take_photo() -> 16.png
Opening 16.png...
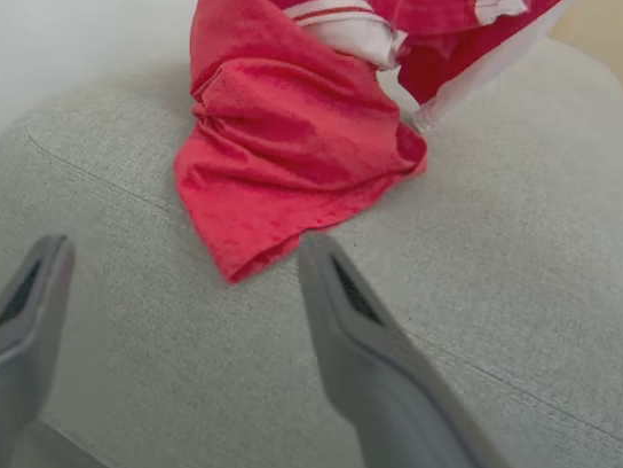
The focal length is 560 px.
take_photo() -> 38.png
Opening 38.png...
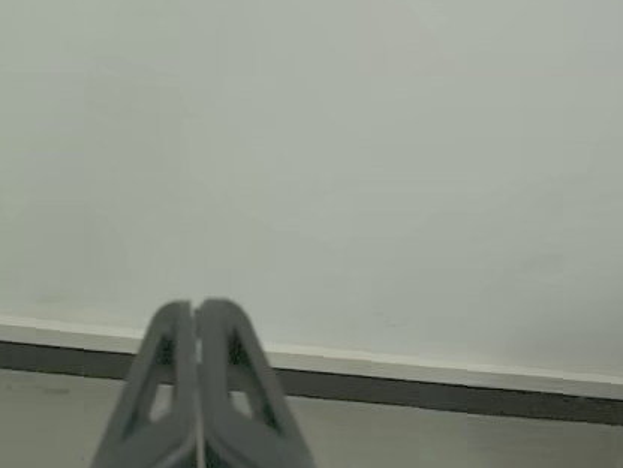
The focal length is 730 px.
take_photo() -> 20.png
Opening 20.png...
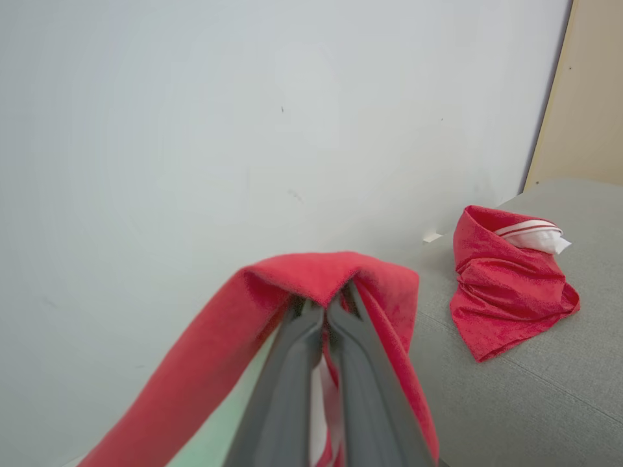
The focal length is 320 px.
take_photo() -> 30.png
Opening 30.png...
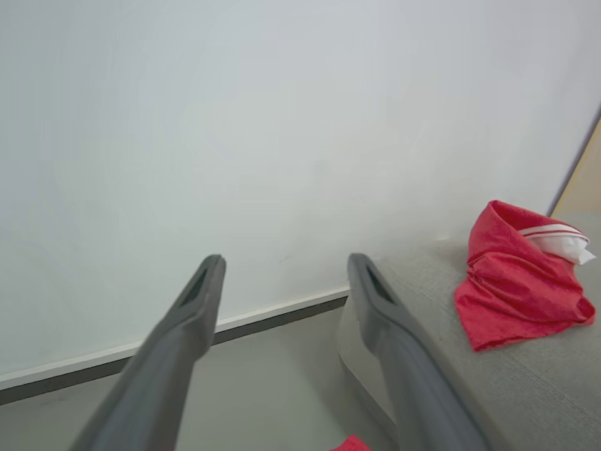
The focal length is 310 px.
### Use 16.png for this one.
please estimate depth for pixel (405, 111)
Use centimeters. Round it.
The distance between the lens and pixel (405, 111) is 48 cm.

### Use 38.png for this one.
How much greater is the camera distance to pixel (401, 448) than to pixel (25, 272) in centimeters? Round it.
Along the optical axis, pixel (401, 448) lies beyond pixel (25, 272) by 14 cm.

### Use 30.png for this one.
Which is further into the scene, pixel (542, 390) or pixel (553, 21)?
Looking at pixel (542, 390) and pixel (553, 21), the one further back is pixel (553, 21).

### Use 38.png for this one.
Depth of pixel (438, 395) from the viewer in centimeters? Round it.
The depth of pixel (438, 395) is 89 cm.

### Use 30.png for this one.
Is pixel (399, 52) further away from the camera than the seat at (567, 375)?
Yep

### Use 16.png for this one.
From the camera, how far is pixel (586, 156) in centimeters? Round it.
Pixel (586, 156) appears at a camera distance of 54 cm.

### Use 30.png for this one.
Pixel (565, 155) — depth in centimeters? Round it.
The picture puts pixel (565, 155) at a depth of 133 cm.

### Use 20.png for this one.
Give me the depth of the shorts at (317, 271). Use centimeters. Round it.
The z-distance from the camera to the shorts at (317, 271) is 9 cm.

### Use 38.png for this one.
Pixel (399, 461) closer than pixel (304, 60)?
Nope

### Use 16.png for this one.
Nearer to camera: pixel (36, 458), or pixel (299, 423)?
Looking at pixel (36, 458) and pixel (299, 423), the camera sits closer to pixel (299, 423).

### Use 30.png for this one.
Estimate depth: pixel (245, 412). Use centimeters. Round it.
From where the picture was taken, pixel (245, 412) is about 58 cm away.

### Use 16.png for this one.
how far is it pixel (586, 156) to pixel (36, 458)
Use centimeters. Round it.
The actual distance between pixel (586, 156) and pixel (36, 458) is close to 57 cm.

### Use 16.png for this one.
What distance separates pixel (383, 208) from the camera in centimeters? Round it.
The camera is separated from pixel (383, 208) by 38 cm.

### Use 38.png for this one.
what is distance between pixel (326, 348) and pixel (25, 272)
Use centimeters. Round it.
Measured in 3D, the distance from pixel (326, 348) to pixel (25, 272) is 34 cm.

